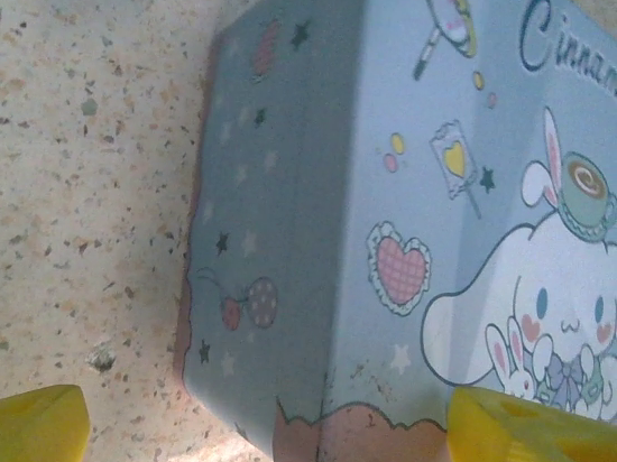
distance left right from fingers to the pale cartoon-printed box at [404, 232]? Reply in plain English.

In the left-right direction, the pale cartoon-printed box at [404, 232] is displaced from the claw by 2.7 cm right.

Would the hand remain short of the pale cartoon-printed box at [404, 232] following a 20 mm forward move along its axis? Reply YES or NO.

NO.

